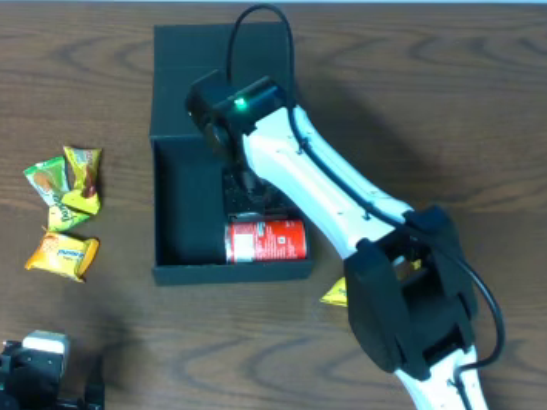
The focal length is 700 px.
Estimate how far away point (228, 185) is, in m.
0.850
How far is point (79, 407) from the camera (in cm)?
71.3
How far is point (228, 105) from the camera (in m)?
0.670
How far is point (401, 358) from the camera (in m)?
0.572
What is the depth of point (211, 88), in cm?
75.2
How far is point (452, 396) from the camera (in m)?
0.609
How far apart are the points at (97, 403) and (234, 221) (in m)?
0.266
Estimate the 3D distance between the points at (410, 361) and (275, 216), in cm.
31.7
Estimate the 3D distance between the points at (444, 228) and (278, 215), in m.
0.322
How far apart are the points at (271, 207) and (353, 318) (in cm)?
25.8
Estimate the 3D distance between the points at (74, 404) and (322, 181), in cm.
34.0
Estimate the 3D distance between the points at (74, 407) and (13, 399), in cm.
10.0
